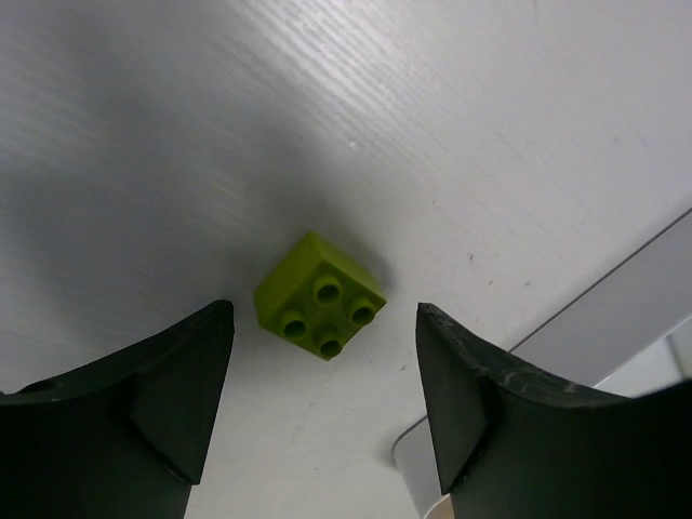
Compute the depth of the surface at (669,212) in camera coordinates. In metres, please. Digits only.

0.189

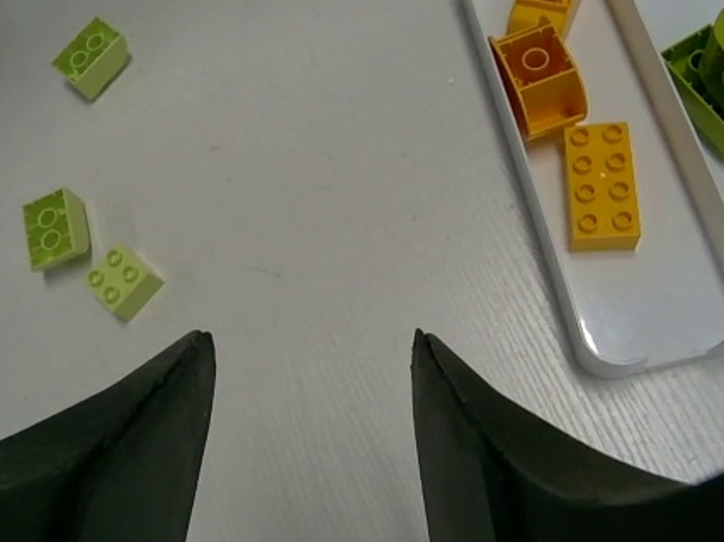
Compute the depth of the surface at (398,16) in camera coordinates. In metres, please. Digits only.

0.425

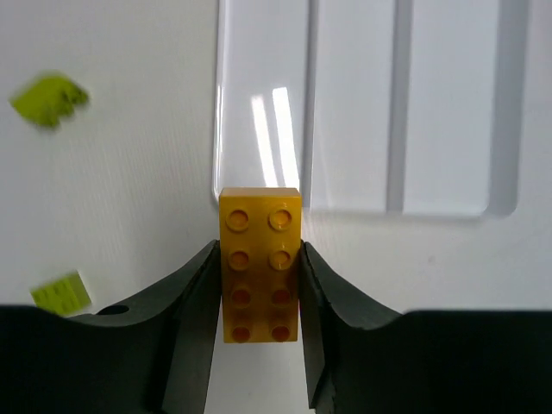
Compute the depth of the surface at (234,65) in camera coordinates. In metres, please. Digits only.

0.298

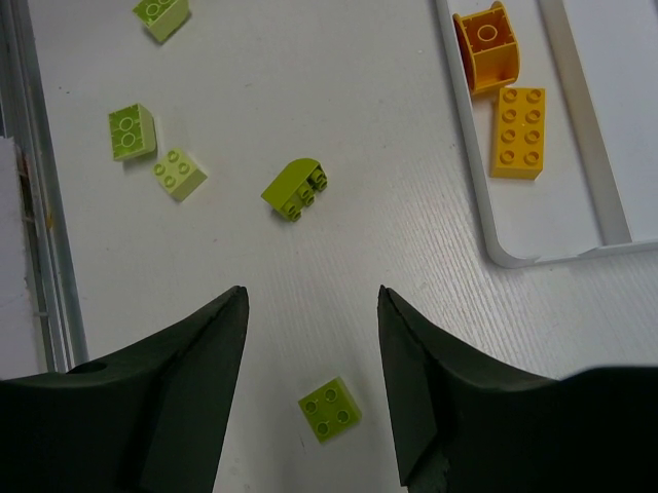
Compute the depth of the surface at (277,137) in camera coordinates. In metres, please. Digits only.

0.345

